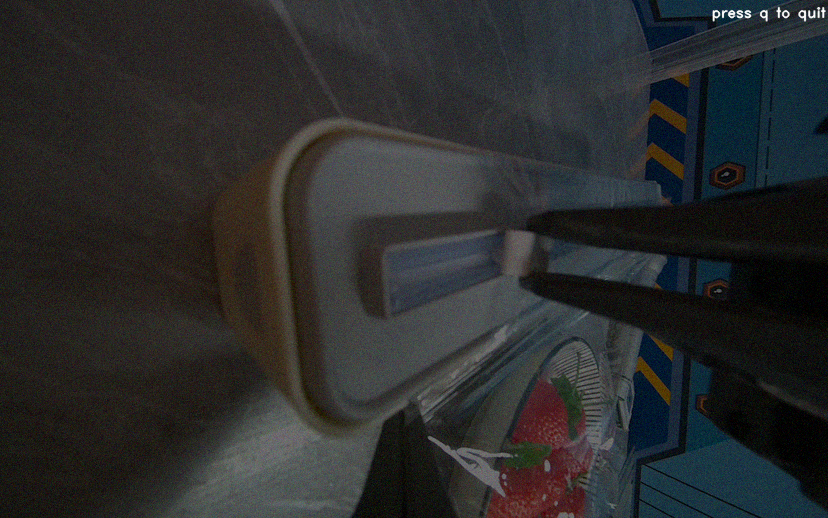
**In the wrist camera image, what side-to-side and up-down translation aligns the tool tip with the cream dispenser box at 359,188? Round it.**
Left by 0.01 m, up by 0.07 m.

